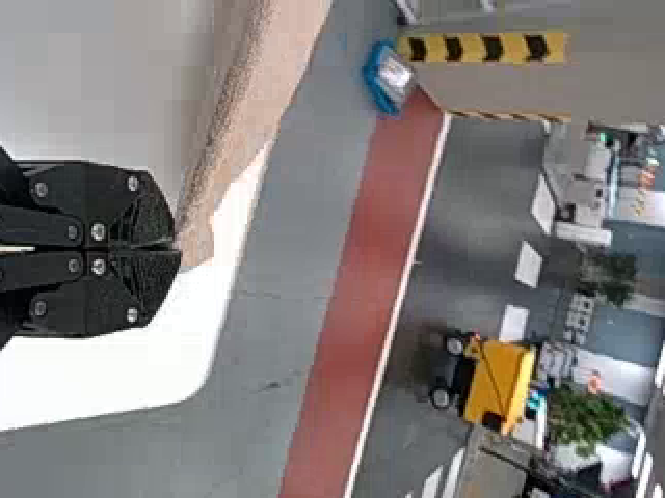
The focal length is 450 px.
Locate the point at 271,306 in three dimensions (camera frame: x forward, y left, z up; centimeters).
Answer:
(195.7, 26.6, -24.8)

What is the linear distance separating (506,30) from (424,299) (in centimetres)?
206.1

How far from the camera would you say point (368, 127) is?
2.289m

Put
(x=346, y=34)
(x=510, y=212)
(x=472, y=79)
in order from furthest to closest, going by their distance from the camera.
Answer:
1. (x=510, y=212)
2. (x=472, y=79)
3. (x=346, y=34)

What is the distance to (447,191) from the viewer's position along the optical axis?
11.357ft

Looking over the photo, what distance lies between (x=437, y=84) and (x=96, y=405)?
2.469 metres

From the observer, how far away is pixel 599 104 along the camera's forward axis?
7.483 feet

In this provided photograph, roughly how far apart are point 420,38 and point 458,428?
4535mm

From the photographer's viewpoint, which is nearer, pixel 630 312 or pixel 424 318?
pixel 424 318

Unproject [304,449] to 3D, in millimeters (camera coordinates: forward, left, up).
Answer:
(2471, 155, -1101)

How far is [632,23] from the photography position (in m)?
1.753

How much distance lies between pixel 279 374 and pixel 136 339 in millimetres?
1730

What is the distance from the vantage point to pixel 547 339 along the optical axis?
35.466 feet

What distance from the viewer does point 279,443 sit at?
2.254 metres

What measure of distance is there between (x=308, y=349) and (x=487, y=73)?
165.3 cm

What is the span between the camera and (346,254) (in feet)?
7.814

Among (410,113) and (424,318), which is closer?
(410,113)

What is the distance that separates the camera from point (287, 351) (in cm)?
213.7

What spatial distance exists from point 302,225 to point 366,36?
94.0 cm

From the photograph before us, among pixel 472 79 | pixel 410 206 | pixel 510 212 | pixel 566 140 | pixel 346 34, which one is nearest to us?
pixel 346 34

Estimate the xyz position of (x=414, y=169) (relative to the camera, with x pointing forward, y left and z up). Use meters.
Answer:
(2.856, -0.517, 0.506)

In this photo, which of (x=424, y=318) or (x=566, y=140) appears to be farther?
(x=566, y=140)

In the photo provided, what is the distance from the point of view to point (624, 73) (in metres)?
1.934
